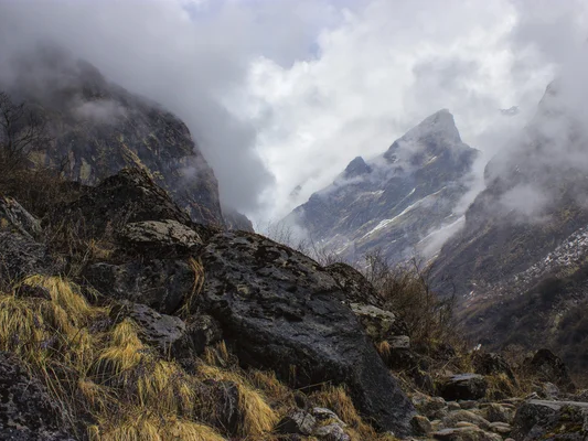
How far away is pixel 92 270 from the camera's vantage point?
5.76 meters

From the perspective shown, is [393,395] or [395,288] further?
[395,288]

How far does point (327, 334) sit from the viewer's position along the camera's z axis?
6.26m

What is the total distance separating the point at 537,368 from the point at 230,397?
39.6ft

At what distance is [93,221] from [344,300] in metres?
4.48

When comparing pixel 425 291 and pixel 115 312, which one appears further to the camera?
pixel 425 291

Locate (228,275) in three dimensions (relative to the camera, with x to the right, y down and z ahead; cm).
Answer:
(-102, 86, 672)

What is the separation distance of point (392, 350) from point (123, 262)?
5.31m

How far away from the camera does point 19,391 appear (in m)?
2.69

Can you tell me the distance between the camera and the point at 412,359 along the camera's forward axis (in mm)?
8550

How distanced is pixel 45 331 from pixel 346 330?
3.97 metres

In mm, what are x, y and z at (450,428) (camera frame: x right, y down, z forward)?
(2043, 2712, 5517)

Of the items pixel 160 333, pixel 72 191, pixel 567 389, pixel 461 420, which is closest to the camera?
pixel 160 333

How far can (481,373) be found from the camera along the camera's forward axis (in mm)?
10538

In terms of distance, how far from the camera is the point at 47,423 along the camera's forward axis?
270 centimetres

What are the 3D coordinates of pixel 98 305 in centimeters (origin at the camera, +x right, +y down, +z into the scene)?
(-243, 107, 538)

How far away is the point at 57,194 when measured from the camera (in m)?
8.79

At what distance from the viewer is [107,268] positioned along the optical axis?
5.83 m

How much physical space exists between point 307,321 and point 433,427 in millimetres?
2228

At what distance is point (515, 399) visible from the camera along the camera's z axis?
26.2ft

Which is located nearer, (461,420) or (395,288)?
(461,420)

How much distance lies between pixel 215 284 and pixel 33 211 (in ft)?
12.8

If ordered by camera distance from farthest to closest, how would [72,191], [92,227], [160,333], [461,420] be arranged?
[72,191] > [92,227] > [461,420] > [160,333]
